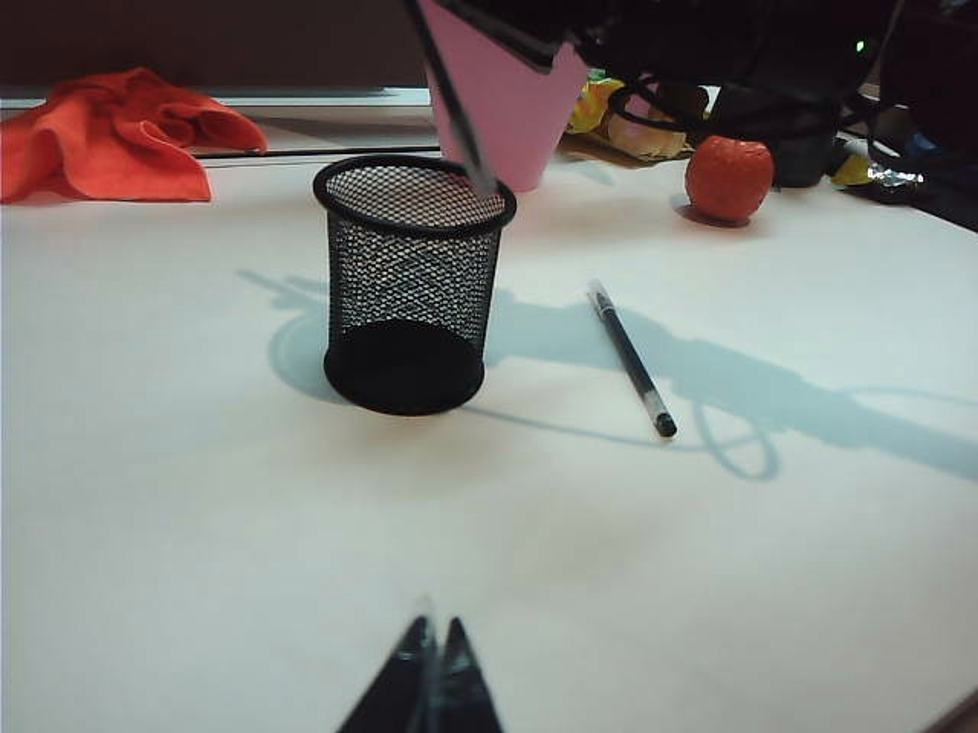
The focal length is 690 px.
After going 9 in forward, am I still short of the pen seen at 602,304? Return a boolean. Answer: true
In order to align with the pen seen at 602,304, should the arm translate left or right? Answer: right
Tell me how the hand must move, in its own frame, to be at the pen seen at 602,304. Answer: 2.8 in to the right / 3.9 in down / 13.5 in forward
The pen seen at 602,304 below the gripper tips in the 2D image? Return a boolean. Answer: false
